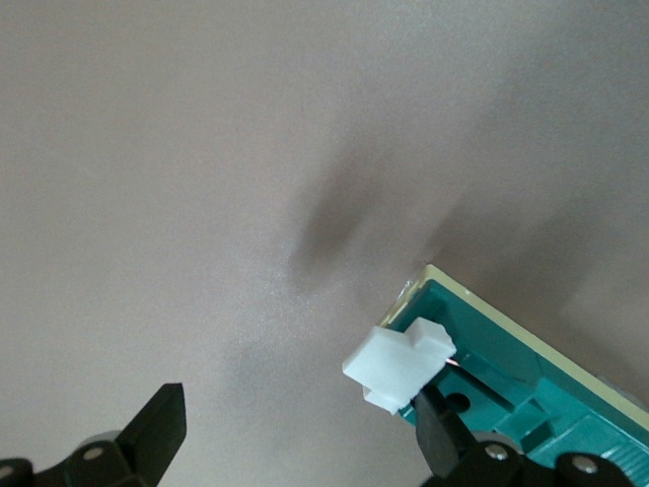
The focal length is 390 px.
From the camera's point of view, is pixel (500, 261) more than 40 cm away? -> no
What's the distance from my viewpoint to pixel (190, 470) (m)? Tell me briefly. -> The distance from the camera to pixel (190, 470) is 0.262 m.
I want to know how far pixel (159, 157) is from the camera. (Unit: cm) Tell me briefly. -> Pixel (159, 157) has a depth from the camera of 19.1 cm.
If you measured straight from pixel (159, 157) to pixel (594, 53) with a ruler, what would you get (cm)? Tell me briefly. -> In the real scene, pixel (159, 157) and pixel (594, 53) are separated by 18.5 cm, point to point.
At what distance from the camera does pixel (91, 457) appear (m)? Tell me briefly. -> Looking through the camera, pixel (91, 457) is about 0.101 m away.
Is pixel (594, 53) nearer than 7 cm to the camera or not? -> no
